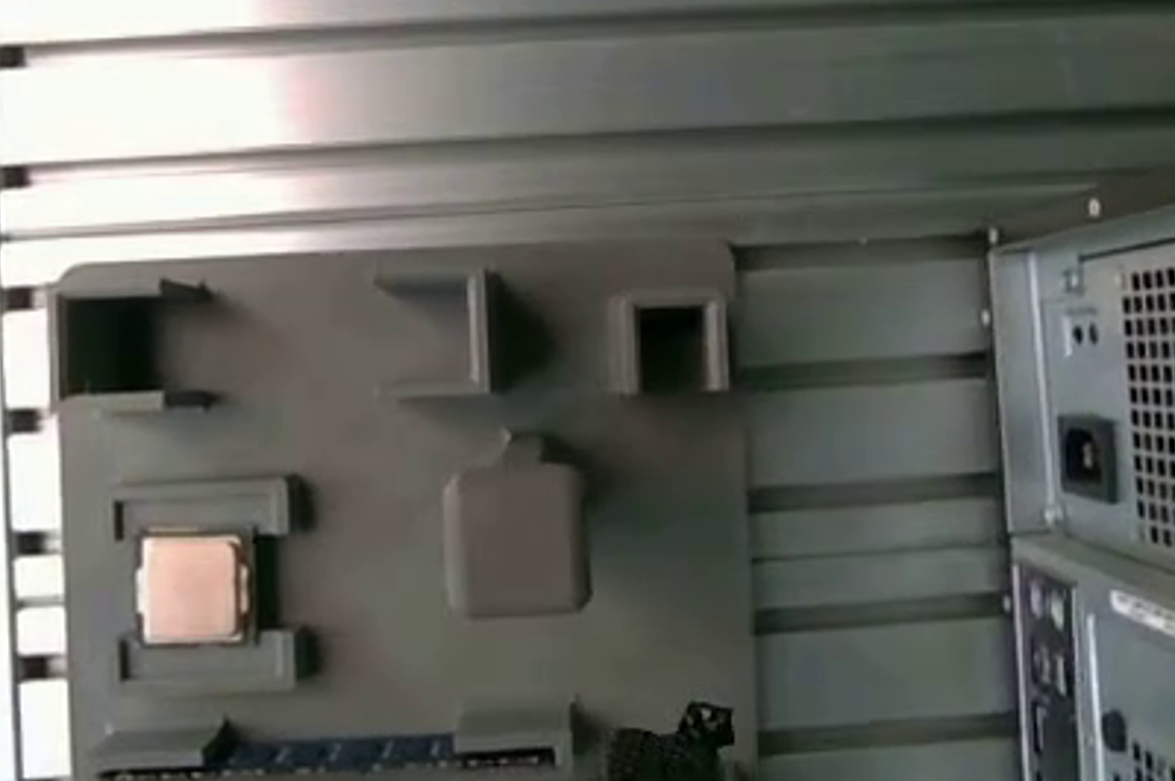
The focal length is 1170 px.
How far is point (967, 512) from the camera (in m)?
0.384
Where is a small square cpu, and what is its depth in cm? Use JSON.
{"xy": [192, 574], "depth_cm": 35.7}
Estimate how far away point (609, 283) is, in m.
0.377
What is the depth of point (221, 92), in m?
0.383
